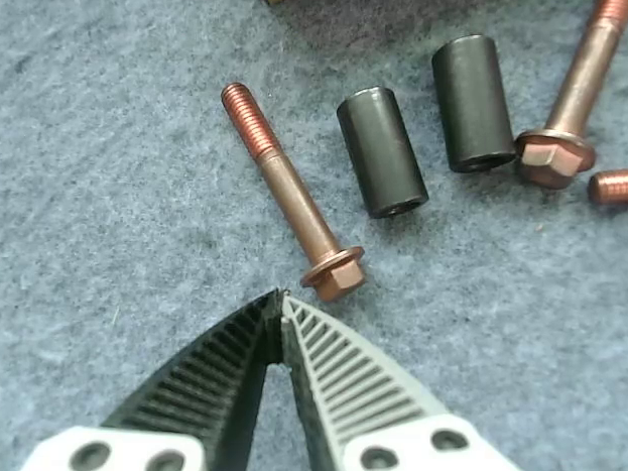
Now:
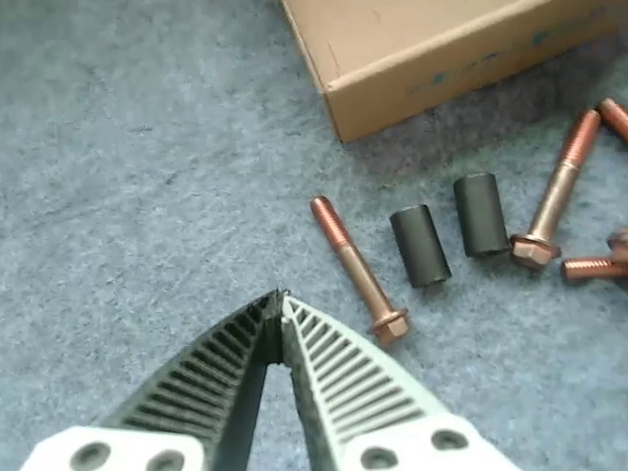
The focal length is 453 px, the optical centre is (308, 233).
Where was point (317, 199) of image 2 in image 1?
[230, 86]
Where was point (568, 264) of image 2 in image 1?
[601, 180]
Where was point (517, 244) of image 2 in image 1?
[529, 147]
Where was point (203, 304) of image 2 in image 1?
[67, 245]
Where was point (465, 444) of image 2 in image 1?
on the gripper
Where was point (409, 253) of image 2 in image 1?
[365, 163]
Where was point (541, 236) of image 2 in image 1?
[568, 131]
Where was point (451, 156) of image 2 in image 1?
[428, 24]
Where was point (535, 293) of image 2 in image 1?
[551, 226]
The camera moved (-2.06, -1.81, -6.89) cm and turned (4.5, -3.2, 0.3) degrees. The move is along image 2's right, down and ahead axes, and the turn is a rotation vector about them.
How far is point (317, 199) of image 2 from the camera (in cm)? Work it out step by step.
Same point in image 1: (230, 86)
Lens distortion: small
With the camera's turn undone = (230, 86) rotated by (-4.5, 3.2, -0.3) degrees = (257, 126)
Parallax in y = 126 − 199 = -73 px
Pixels from centre = 126 − 233 = -107 px
Depth = (focal length × move down − pixels from centre × move ahead) / parallax = (453 × (-1.81) − (-107) × (-6.89)) / (-73) = (-819.93 − 737.23) / (-73) = -1557.16 / (-73) = 21.3 cm
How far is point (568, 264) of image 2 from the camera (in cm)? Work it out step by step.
Same point in image 1: (601, 180)
Lens distortion: small
With the camera's turn undone = (601, 180) rotated by (-4.5, 3.2, -0.3) degrees = (636, 213)
Parallax in x = 636 − 568 = 68 px
Pixels from centre = 636 − 308 = 328 px
Depth = (focal length × move right − pixels from centre × move ahead) / parallax = (453 × (-2.06) − 328 × (-6.89)) / 68 = (-933.18 − (-2259.92)) / 68 = 1326.74 / 68 = 19.5 cm
